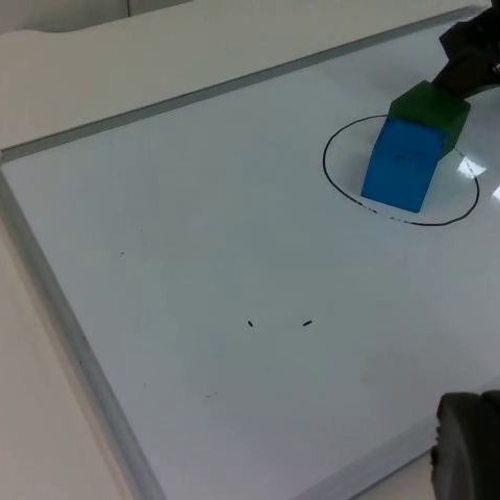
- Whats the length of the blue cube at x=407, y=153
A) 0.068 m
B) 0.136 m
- A
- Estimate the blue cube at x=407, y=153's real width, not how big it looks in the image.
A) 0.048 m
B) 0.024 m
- A
